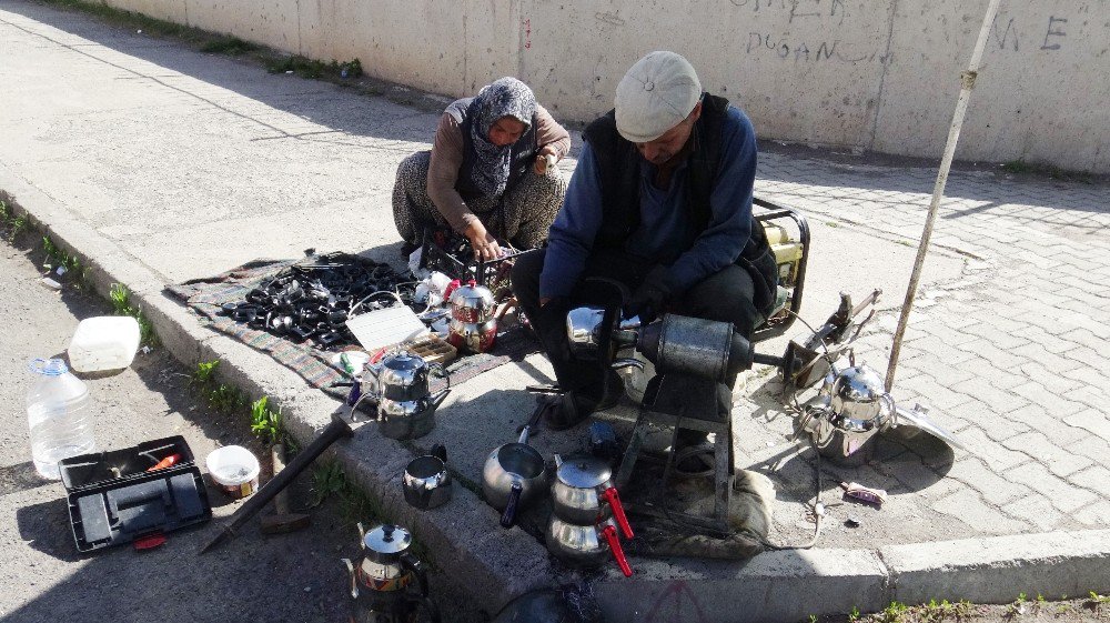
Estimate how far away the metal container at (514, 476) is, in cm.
274.2
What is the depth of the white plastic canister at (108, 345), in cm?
396.5
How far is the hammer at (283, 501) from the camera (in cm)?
302.3
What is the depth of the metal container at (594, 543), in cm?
247.1
